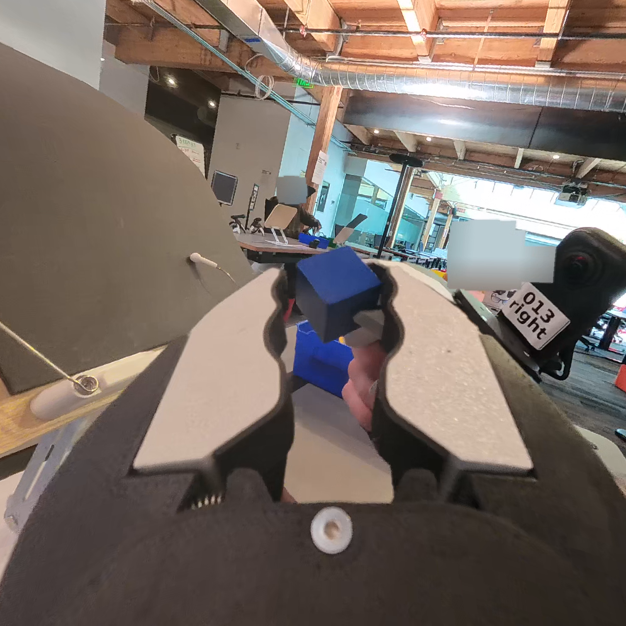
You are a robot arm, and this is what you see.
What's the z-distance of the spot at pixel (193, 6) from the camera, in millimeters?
4166 mm
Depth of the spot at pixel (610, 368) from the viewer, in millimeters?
4506 mm
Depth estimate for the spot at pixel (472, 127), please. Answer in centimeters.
381.2 cm
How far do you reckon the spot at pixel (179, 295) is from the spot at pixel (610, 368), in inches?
240.0 in
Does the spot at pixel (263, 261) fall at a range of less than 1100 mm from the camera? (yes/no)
No
